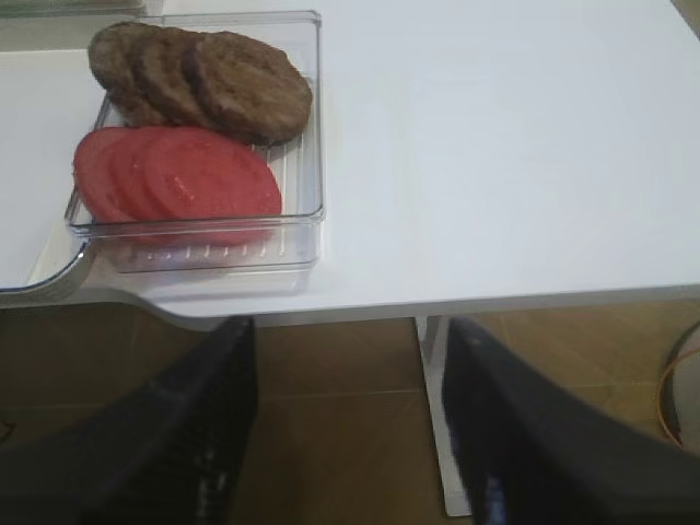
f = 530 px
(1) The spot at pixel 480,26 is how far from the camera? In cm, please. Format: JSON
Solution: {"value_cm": 46.1}
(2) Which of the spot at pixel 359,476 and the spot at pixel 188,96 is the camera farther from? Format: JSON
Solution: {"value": "spot at pixel 359,476"}
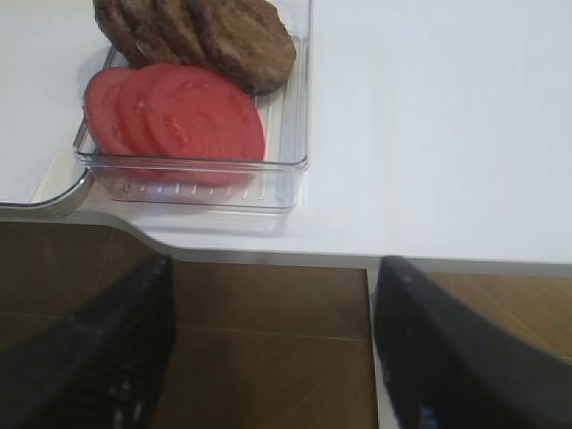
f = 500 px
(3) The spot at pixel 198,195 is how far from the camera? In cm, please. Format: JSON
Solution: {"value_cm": 31.2}
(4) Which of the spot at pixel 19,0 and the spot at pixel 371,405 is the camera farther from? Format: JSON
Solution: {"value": "spot at pixel 371,405"}
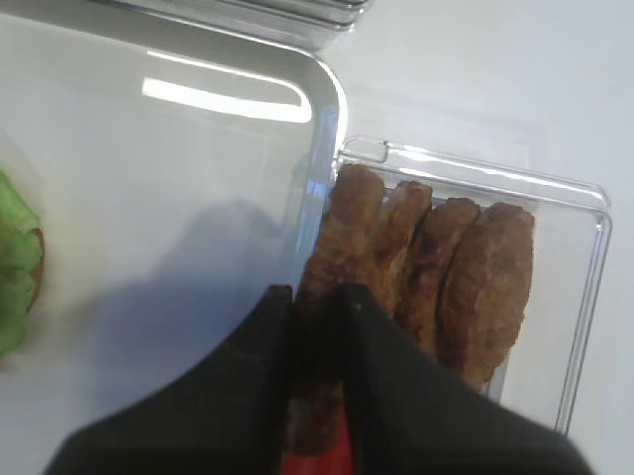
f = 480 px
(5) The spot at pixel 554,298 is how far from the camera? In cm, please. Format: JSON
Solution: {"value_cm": 28.2}
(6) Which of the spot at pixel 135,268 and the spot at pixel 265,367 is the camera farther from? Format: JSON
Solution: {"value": "spot at pixel 135,268"}
